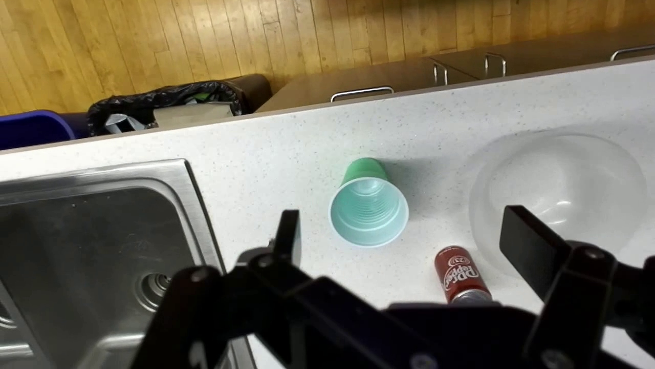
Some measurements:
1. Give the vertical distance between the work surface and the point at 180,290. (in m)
0.422m
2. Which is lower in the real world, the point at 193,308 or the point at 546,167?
The point at 546,167
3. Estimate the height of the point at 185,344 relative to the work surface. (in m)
0.441m
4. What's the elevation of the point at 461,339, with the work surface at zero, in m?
0.437m
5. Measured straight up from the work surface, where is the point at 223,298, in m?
0.417m
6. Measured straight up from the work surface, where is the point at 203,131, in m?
0.000m
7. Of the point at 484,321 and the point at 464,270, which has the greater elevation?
The point at 484,321
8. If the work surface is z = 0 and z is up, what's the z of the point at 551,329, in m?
0.440m
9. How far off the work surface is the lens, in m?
0.502m
